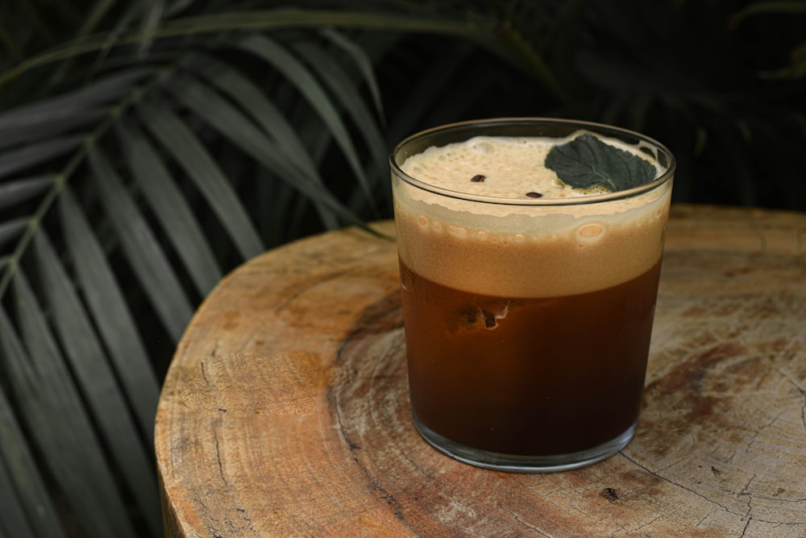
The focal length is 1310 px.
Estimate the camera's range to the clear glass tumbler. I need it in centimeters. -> 38cm
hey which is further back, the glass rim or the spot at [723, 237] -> the spot at [723, 237]
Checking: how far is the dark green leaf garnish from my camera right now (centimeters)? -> 40cm
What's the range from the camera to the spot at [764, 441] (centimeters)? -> 41cm
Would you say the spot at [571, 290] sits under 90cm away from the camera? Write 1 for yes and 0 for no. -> 1
